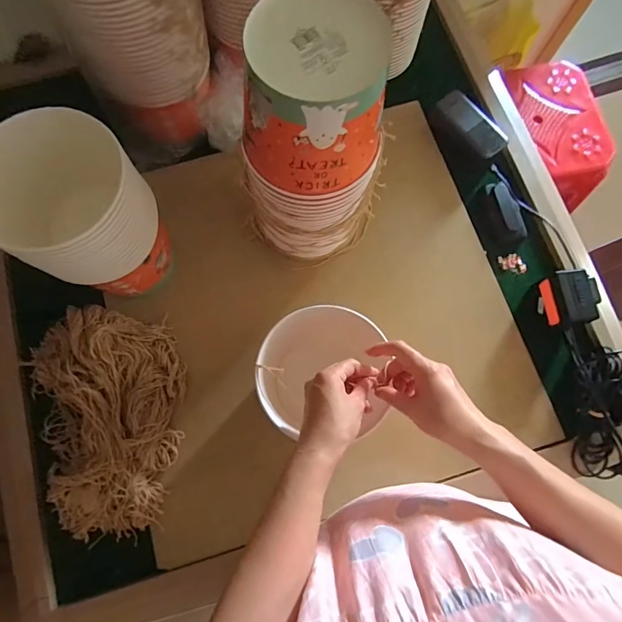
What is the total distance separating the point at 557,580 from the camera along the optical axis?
0.288 m

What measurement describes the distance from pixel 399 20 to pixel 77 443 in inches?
31.09

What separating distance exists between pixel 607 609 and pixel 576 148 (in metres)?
0.954

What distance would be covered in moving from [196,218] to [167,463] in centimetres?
35.9

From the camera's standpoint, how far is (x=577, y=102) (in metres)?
0.959

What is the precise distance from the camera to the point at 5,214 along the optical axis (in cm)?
42.9

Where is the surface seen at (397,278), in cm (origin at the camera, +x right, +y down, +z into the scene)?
(13.7, -5.1, 66.0)

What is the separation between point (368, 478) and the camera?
1.931ft

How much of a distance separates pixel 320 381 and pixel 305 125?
0.244 meters

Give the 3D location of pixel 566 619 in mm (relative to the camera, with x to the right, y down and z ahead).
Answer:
(154, 186, 254)

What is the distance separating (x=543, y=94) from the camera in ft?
3.201

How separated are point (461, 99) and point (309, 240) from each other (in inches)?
14.87

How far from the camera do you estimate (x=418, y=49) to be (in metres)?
0.752

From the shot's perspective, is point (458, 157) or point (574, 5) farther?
point (574, 5)

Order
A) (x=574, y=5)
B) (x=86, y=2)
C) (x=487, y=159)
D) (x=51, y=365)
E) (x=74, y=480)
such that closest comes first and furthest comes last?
1. (x=86, y=2)
2. (x=74, y=480)
3. (x=51, y=365)
4. (x=487, y=159)
5. (x=574, y=5)

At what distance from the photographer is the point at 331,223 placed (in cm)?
54.8

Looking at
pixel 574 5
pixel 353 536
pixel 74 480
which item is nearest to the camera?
pixel 353 536

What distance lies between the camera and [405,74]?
77.0 centimetres

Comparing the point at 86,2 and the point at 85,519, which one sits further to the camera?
the point at 85,519

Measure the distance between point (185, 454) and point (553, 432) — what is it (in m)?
0.527

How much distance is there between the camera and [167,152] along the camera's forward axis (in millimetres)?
687

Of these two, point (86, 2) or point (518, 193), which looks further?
point (518, 193)

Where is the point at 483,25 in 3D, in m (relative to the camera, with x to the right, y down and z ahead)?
(0.455, -0.754, 1.106)
